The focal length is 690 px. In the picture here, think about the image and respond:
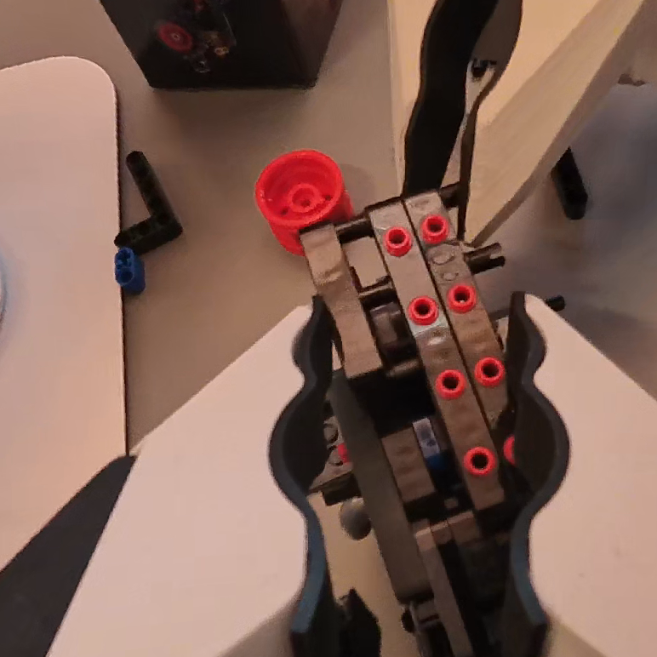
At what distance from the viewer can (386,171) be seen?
0.261m

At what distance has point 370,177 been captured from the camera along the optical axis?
261 mm

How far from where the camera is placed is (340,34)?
0.968ft

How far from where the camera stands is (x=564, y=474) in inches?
3.31

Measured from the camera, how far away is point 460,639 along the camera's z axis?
0.126m

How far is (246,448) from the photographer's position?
0.094m

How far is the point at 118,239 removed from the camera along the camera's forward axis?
0.266m
